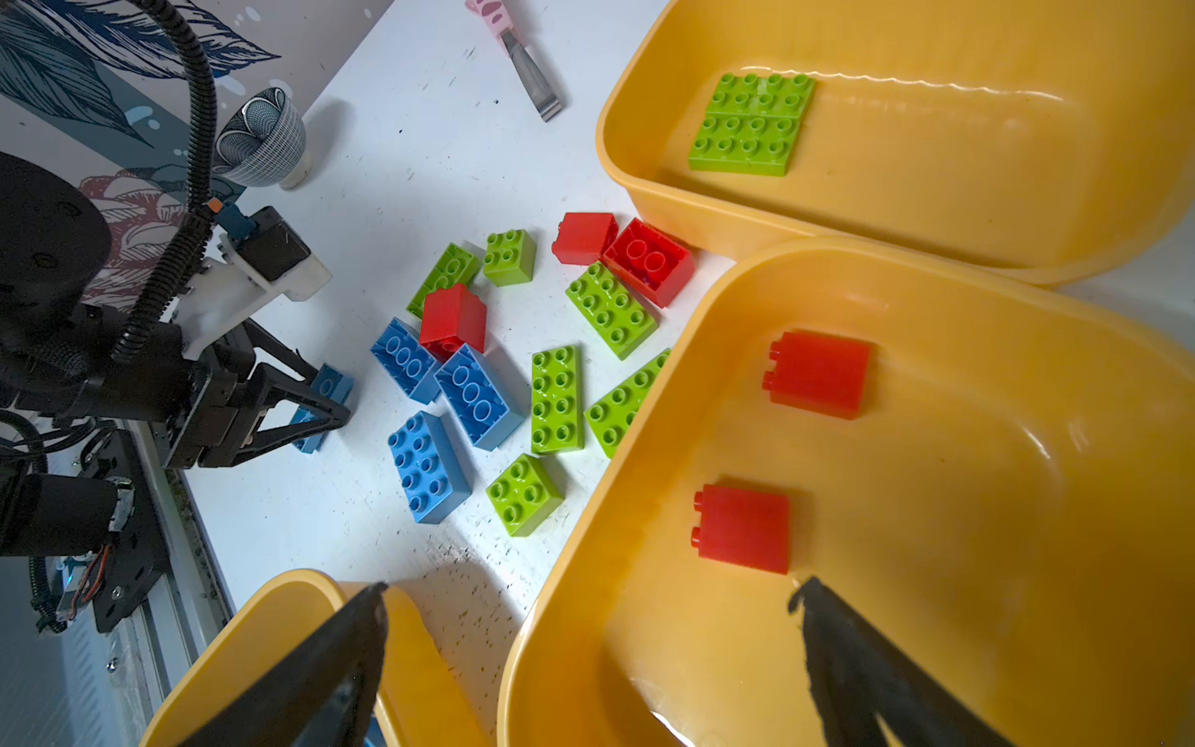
nearer to lens (the square green brick located at (524, 496) / the yellow tray located at (993, 509)) ... yellow tray
the blue brick located at (437, 488) length (inches) ... 2.6
the blue brick located at (437, 488) distance to camera (inches) ... 10.3
